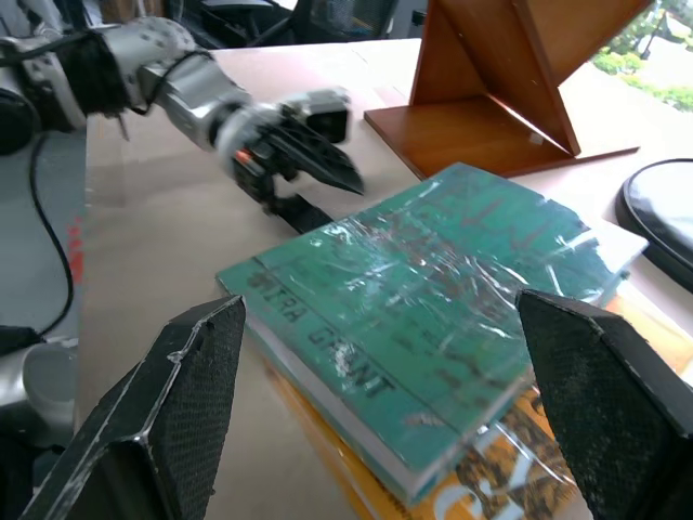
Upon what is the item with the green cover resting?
An orange-yellow book
Please tell me whether the book at (433, 282) or the spot at (605, 417) is farther from the camera.
The book at (433, 282)
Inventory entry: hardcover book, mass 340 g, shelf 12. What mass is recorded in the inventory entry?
340 g
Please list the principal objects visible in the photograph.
Books, a robotic arm, a brown wooden stand, a round black-rimmed object, gripper fingers and a table
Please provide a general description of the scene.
A wrist-level view shows two black gripper fingers above a stack of books on a light-coloured table. Another robotic arm reaches in from the upper left, and a brown wooden stand is positioned behind the books. Greenery is visible in the upper right corner.
